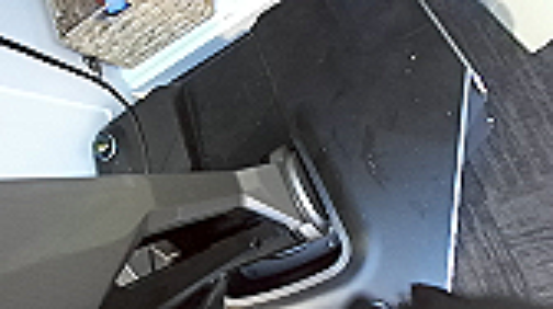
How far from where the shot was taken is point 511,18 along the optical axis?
0.511m

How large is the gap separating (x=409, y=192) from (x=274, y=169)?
0.592ft

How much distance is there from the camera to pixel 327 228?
363 millimetres

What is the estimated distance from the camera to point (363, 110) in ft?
1.317

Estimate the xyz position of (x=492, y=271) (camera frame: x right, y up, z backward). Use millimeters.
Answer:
(453, -232, -580)

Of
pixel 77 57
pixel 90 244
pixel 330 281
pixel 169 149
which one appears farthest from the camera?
pixel 77 57

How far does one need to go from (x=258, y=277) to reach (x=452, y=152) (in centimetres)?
32.9

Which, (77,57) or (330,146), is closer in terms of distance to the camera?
(330,146)

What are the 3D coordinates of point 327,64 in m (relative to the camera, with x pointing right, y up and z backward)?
(0.088, 0.141, -0.433)

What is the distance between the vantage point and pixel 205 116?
554 millimetres

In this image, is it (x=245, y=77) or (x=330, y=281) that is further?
(x=245, y=77)

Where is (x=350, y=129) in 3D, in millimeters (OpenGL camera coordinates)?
(115, 38, -404)

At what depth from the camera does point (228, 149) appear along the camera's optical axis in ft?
1.680

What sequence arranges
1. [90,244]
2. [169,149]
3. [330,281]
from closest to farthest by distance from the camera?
[90,244]
[330,281]
[169,149]

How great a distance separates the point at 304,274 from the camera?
1.306 ft

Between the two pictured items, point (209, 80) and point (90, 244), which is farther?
point (209, 80)

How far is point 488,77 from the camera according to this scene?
1.935 feet

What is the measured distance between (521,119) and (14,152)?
963mm

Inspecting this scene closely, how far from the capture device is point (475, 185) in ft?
1.952

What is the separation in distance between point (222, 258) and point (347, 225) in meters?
0.225

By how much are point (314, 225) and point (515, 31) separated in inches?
21.05

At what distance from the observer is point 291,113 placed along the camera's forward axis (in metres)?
0.444

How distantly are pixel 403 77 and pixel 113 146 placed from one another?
0.537m
